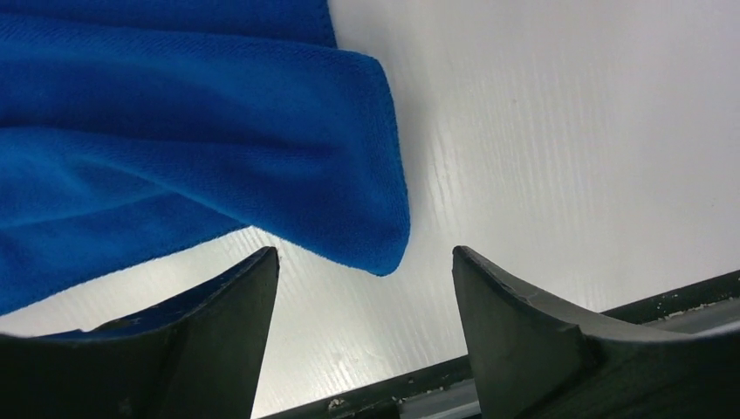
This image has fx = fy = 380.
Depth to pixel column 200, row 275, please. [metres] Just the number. 0.205
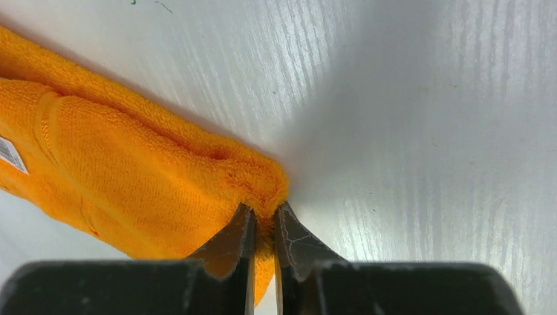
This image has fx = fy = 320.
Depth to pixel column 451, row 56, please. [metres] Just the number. 0.095
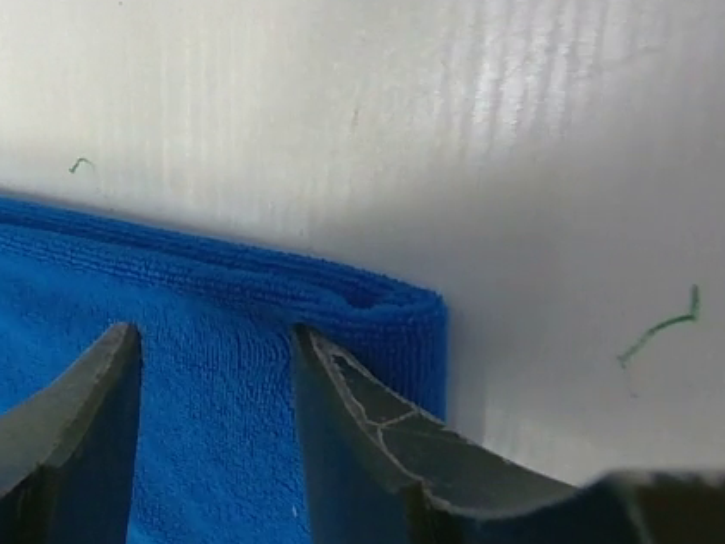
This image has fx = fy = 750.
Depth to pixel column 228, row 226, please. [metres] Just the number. 0.159
